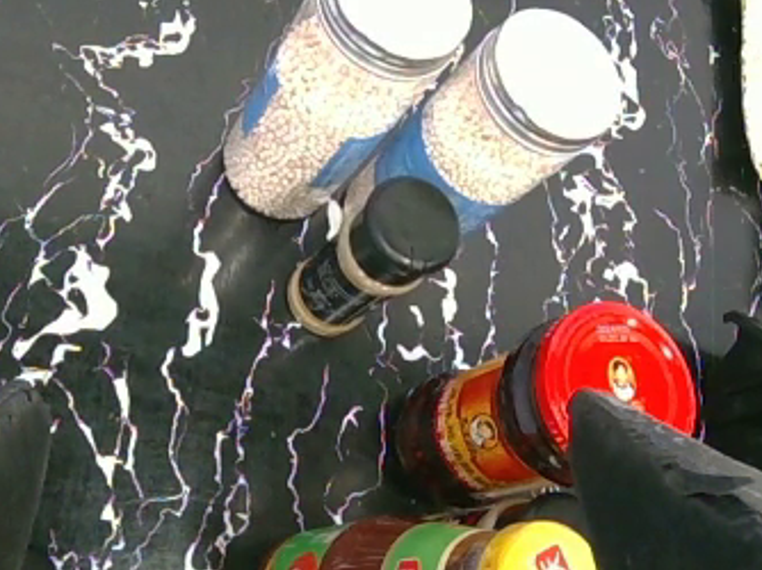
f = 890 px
> What's the minimum gripper opening that fits around the black-capped bottle located at column 400, row 240? In centimetres, please.
3.7 centimetres.
> Find the real distance, not the image one, between the black-capped bottle located at column 400, row 240 and the red-lidded jar located at column 482, row 434. In centimetres, please.
8.5 centimetres.
> Work out how far the red lid is from the camera's viewpoint. In centimetres, please.
32.4 centimetres.
